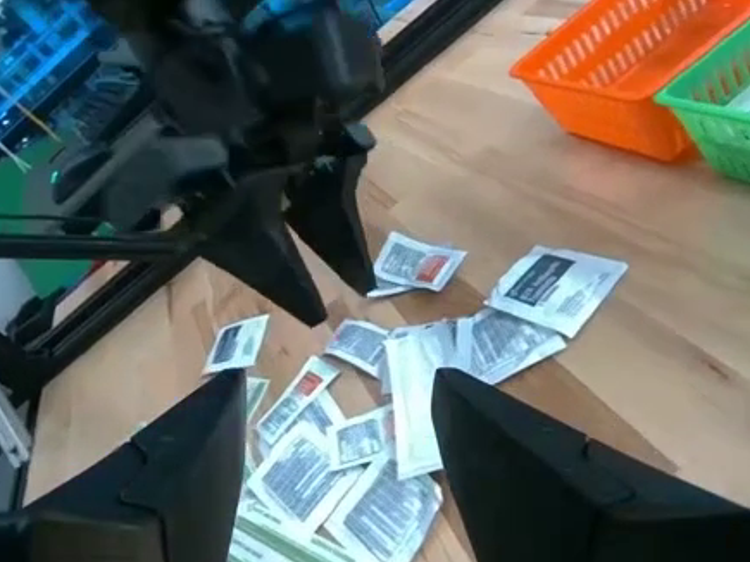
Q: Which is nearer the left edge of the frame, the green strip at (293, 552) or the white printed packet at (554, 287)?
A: The green strip.
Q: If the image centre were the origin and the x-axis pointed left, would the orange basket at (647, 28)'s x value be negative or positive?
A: Negative.
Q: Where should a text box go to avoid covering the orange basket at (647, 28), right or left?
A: Left.
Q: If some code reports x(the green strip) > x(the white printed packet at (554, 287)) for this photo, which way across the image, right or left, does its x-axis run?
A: Left.
